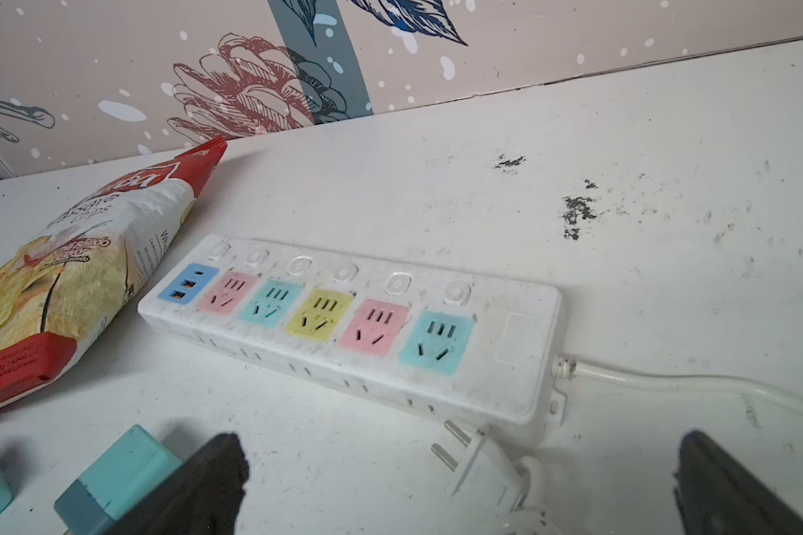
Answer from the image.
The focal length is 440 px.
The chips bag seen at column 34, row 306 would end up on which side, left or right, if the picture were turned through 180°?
right
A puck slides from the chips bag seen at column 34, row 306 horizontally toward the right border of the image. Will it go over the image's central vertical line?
yes
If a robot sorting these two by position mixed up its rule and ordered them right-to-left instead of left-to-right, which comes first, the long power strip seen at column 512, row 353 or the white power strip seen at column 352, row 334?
the long power strip
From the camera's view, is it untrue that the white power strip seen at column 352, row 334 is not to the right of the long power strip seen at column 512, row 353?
no
